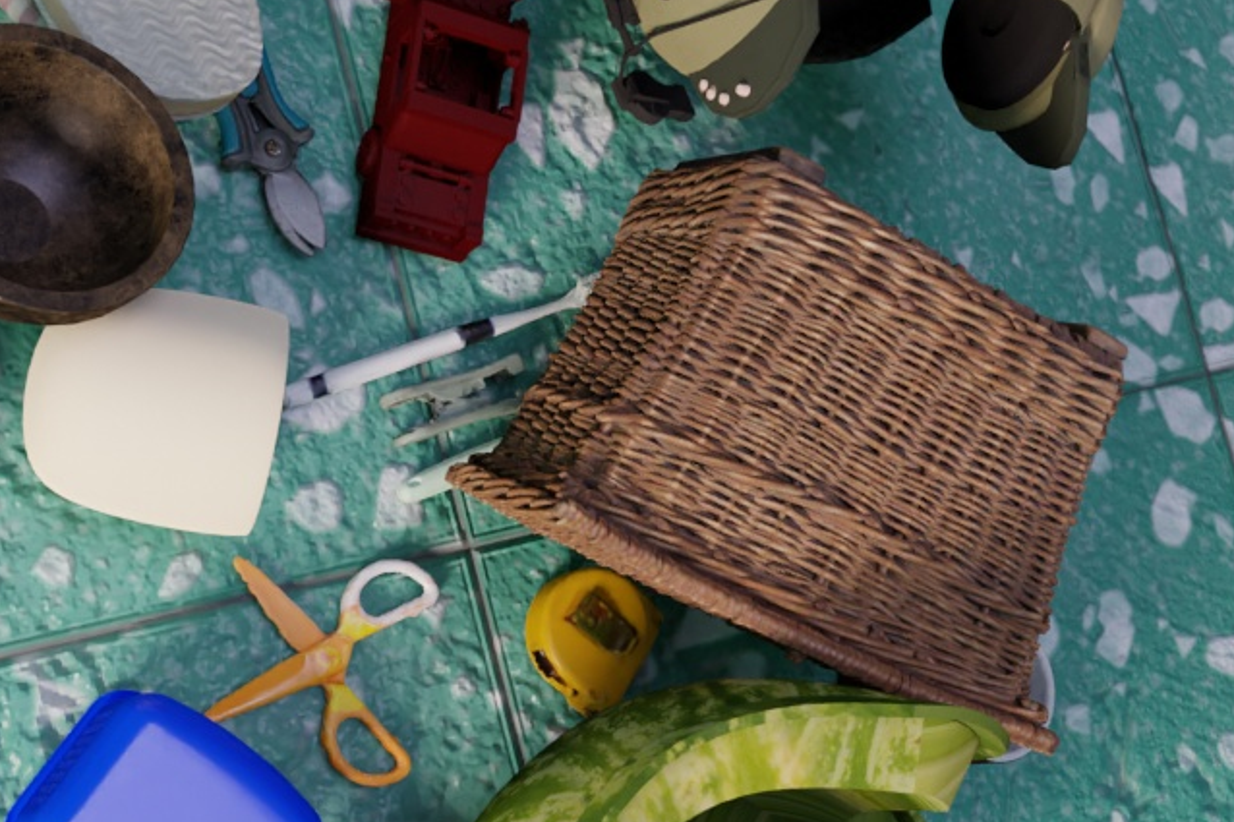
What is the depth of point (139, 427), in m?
0.704
